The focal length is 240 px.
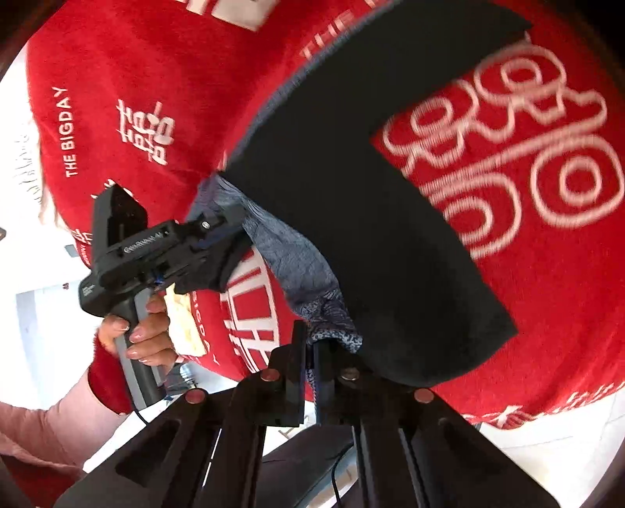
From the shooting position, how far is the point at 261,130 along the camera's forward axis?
0.918 feet

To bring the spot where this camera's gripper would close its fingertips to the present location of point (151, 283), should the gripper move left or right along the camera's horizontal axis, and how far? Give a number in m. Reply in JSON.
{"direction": "left", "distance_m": 0.144}

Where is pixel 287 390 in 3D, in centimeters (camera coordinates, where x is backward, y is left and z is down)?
(-7.8, 0.7, 4.5)

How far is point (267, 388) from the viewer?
0.078 m

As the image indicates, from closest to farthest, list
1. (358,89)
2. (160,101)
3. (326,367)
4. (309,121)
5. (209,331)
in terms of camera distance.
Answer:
(326,367) → (358,89) → (309,121) → (160,101) → (209,331)

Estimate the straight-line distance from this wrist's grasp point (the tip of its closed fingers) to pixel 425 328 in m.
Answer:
0.092

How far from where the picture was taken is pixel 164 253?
19.0 centimetres

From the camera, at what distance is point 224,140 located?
0.410 metres

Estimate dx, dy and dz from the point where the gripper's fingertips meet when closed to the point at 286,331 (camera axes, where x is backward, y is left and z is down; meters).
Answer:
(-0.151, 0.026, 0.043)

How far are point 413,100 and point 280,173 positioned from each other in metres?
0.162

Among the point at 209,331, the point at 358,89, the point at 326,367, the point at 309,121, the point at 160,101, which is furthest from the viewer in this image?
the point at 209,331

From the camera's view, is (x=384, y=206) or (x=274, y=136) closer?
(x=384, y=206)

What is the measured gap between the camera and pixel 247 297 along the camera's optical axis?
350 millimetres

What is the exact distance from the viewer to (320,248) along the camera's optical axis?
0.718ft

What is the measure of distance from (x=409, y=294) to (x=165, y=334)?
214mm

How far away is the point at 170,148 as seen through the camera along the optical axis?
1.258 feet

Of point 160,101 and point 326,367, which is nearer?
point 326,367

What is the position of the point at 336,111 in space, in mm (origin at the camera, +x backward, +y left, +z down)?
(-192, -28, -145)

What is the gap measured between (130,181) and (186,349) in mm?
573

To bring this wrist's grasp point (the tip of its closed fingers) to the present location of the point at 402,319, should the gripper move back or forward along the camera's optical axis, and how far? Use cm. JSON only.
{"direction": "forward", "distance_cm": 4.1}

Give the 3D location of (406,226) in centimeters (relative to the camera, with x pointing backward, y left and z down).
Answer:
(-16.2, -7.2, -2.8)

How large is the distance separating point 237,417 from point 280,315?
0.745 feet

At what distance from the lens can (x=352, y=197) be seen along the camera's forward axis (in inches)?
7.54

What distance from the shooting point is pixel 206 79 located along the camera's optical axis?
25.8 centimetres

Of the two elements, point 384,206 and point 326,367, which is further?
point 384,206

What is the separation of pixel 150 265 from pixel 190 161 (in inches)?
13.86

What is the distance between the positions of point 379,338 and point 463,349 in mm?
71
